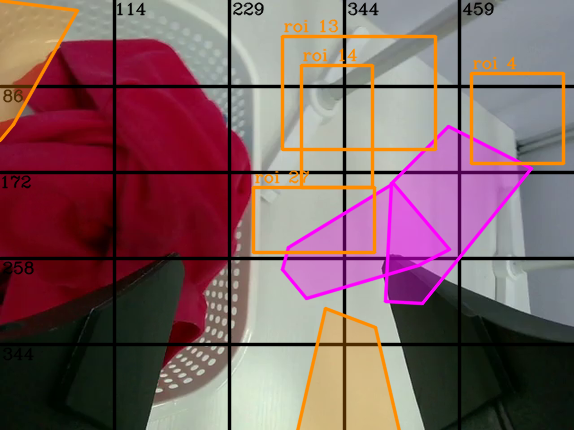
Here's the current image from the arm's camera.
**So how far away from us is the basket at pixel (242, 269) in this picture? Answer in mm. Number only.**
316

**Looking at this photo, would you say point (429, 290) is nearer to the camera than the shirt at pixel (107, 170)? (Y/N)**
Y

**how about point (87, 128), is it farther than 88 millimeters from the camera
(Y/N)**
Y

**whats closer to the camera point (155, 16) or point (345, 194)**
point (155, 16)

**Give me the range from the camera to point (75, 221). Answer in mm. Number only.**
170

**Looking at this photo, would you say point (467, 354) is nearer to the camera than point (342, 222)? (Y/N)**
Y

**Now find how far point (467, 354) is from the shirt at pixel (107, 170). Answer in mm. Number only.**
167

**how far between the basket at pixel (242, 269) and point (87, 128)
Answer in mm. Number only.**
179

